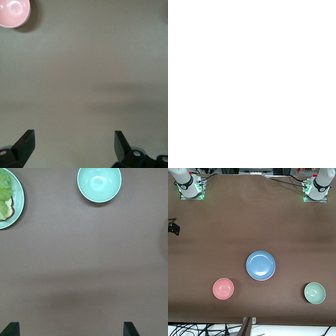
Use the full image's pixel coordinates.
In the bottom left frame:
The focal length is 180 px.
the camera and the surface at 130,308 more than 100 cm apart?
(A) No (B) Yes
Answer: (A)
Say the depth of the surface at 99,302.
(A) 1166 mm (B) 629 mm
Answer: (B)
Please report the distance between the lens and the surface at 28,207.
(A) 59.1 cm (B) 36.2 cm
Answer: (A)
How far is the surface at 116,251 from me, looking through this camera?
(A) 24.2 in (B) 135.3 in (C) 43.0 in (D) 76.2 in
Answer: (A)
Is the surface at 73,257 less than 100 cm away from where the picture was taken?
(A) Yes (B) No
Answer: (A)
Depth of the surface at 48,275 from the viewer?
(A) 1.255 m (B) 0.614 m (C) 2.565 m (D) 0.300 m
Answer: (B)
